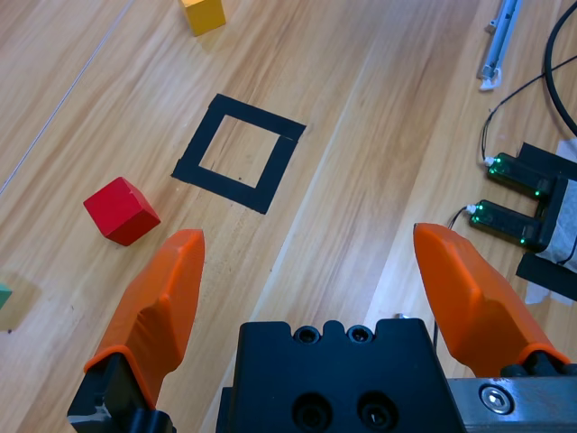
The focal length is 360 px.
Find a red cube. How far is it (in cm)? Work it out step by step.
Pixel: (123, 216)
Edges: (103, 187), (139, 238)
Apparent size = sqrt((139 - 103)^2 + (238 - 187)^2) = 62 px
True size: about 5.5 cm
Depth = focal length * true size / apparent size = 360 * 5.5 / 62 = 31.9 cm
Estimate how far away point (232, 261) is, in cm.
32.4
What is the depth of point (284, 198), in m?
0.339
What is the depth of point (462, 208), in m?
0.329
